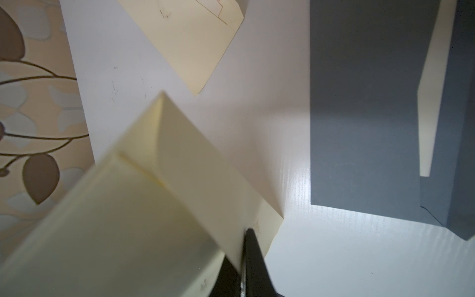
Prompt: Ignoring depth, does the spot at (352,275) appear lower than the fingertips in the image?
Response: Yes

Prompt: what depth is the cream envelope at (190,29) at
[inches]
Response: About 8.7 in

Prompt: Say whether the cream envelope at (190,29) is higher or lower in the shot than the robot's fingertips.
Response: Higher

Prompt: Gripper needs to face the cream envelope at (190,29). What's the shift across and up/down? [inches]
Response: 2.8 in left / 4.7 in up

